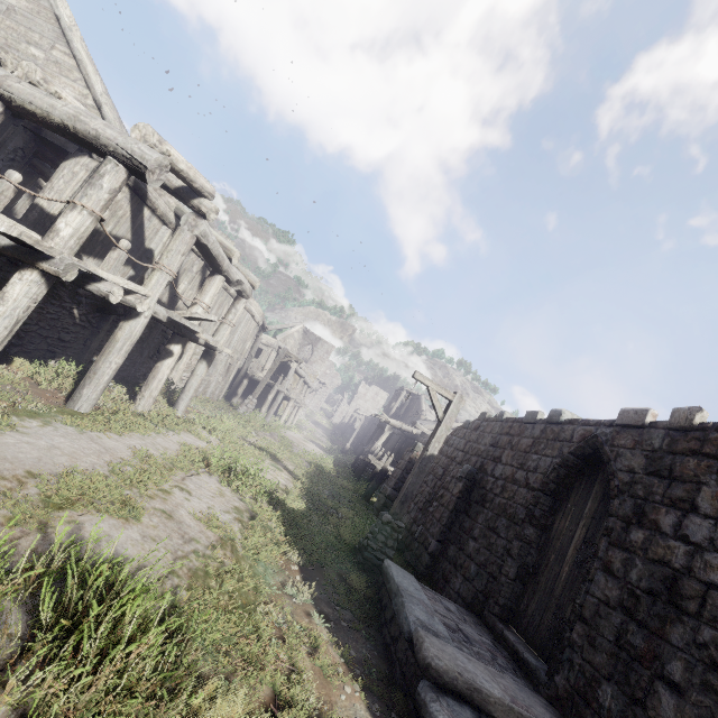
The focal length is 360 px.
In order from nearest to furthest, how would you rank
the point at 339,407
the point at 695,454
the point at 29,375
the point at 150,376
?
the point at 695,454 → the point at 29,375 → the point at 150,376 → the point at 339,407

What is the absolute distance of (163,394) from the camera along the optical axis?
42.9 ft

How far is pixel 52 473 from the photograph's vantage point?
4500 mm

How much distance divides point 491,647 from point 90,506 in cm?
665

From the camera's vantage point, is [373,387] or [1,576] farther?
[373,387]

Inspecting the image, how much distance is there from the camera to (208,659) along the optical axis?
3.40 meters

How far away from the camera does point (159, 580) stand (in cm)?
380

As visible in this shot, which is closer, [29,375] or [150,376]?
[29,375]

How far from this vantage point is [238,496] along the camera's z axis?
7.40 meters

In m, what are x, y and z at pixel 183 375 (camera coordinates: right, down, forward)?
(-7.71, 0.71, 15.77)

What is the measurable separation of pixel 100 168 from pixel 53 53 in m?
6.13

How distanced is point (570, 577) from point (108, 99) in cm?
1429

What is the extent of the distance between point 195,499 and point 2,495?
9.14ft

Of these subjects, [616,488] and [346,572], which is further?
[346,572]

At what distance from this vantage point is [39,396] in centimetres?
698

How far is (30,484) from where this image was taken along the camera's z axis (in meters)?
4.04

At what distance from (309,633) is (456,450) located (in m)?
9.06

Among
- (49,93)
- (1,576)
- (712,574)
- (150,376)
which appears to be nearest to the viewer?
(1,576)

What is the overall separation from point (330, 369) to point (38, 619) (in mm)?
71485

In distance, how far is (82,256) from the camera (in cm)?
828

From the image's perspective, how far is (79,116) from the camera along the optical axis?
5.89 m

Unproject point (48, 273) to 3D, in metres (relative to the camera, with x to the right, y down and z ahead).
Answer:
(-4.56, -1.26, 5.27)

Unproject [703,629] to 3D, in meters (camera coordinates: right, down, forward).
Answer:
(4.01, 3.15, 4.17)
